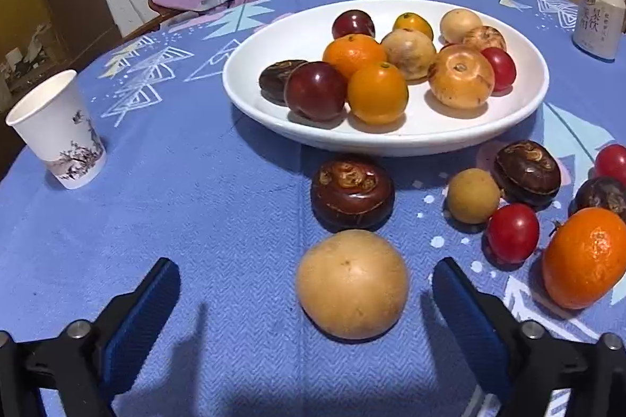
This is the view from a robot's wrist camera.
If you removed whichever of the paper cup or the orange at [379, 92] is further left in the image, which would remain? Answer: The orange
To bring the tan round fruit at [352, 284] into the middle of the view after focusing on the paper cup, should I tell the operator to pan left or right? Answer: Right
A robot reported the tan round fruit at [352, 284] as the less distant object compared with the orange at [379, 92]. Was that report accurate? Answer: Yes
If a second camera were placed far out along the first camera's view direction, facing back at it, which object would it see as more distant, the paper cup or the tan round fruit at [352, 284]? Answer: The tan round fruit
